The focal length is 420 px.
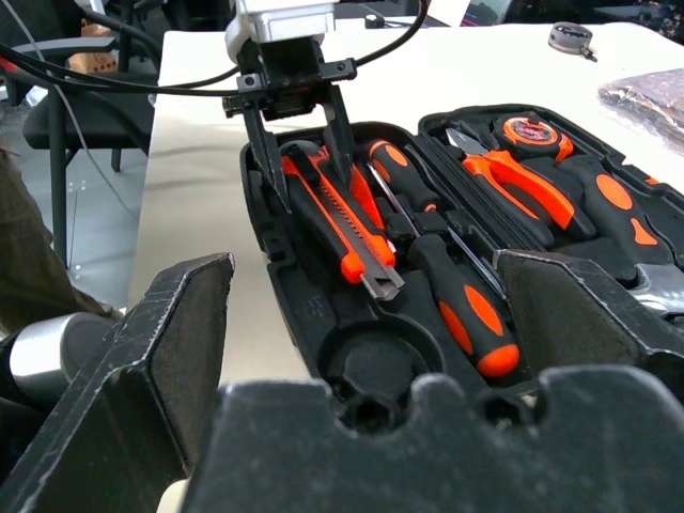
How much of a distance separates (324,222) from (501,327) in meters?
0.114

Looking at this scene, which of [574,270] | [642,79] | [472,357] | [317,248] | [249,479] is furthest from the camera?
[642,79]

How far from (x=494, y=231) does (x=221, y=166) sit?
219 mm

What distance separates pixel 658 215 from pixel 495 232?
12.4 cm

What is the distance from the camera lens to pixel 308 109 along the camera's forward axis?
300mm

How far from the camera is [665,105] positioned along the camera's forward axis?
16.21 inches

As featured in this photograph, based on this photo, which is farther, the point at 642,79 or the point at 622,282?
the point at 642,79

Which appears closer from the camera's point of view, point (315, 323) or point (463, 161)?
point (315, 323)

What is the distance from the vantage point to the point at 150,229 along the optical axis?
29.0cm

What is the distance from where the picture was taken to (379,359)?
0.205 metres

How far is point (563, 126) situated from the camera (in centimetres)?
36.7

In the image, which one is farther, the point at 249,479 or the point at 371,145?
the point at 371,145

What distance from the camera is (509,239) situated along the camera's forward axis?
10.13 inches

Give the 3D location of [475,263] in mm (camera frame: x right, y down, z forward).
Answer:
(83, 6, 253)

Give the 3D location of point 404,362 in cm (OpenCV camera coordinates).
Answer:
(3.3, 5.3, 20.4)

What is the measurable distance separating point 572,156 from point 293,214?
0.230 meters

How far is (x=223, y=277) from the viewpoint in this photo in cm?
9.4

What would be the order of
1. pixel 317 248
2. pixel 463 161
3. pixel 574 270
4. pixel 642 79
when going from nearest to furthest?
pixel 574 270, pixel 317 248, pixel 463 161, pixel 642 79

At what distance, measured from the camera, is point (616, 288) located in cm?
6.7

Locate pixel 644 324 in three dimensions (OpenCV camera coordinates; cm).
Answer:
(4.5, 1.0, 6.0)

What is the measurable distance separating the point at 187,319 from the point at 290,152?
0.827 ft

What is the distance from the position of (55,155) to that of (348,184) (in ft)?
3.544

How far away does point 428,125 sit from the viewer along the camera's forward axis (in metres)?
0.373
